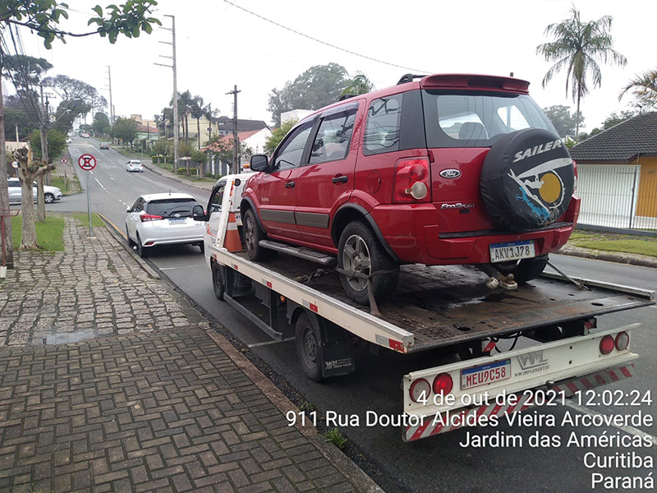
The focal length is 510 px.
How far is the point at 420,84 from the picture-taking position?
392cm

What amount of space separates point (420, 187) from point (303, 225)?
1.86 m

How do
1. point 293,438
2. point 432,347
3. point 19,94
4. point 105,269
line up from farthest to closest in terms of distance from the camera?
point 19,94 > point 105,269 > point 293,438 > point 432,347

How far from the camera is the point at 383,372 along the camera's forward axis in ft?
17.1

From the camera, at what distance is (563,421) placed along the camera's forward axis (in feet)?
13.7

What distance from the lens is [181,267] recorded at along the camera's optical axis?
1159 cm

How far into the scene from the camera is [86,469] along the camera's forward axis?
3.43 m

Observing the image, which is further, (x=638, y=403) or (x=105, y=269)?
(x=105, y=269)

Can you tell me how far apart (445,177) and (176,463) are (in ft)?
8.97

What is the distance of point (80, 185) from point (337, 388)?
49.2m

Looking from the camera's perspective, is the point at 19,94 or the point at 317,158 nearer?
the point at 317,158

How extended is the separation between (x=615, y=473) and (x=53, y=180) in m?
53.7

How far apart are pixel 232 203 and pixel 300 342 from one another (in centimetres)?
321

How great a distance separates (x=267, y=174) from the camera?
20.7 feet

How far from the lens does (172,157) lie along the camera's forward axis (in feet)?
242

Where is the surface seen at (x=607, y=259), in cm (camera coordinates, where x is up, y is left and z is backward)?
(-31, -675, -1239)

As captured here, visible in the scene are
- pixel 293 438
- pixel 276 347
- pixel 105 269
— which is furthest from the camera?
pixel 105 269

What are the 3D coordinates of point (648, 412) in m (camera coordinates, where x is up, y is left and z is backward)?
(-1.37, -2.65, -4.25)

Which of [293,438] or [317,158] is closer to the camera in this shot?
[293,438]

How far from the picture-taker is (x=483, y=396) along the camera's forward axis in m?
3.45

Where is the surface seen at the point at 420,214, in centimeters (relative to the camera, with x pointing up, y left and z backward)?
(23, -65, -364)

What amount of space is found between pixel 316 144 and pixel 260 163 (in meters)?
1.17

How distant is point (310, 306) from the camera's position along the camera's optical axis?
14.9 ft
